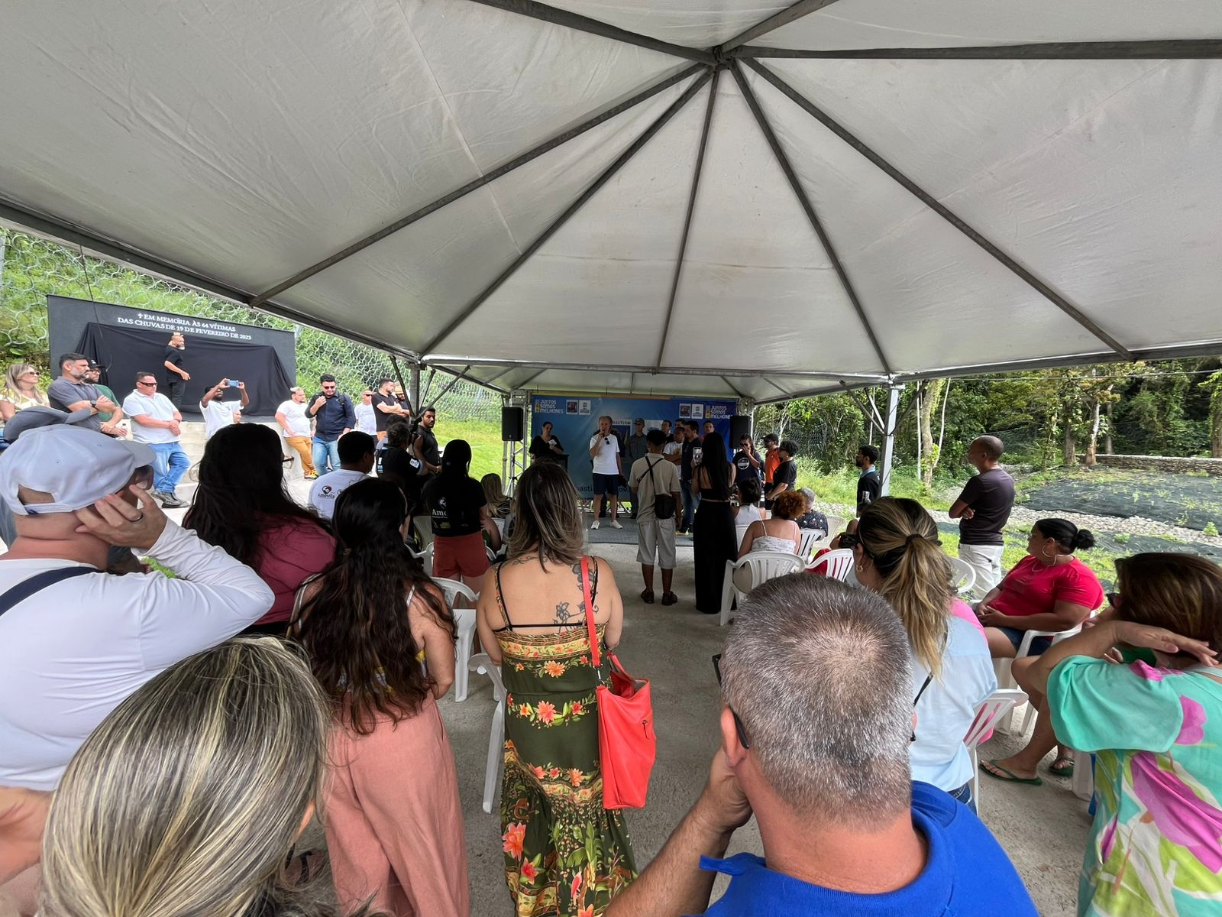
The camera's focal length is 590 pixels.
Does the woman in red shirt seen at column 1040, row 609 measure less than 0.3 m from side to side? -> nope
What's the biggest dimension of the red shoulder bag? Reply in plain English. -> Around 0.73 m, longest side.
Which would the camera see as farther away: the woman in red shirt seen at column 1040, row 609 or the woman with ponytail seen at column 932, row 636? Reply in plain English. -> the woman in red shirt
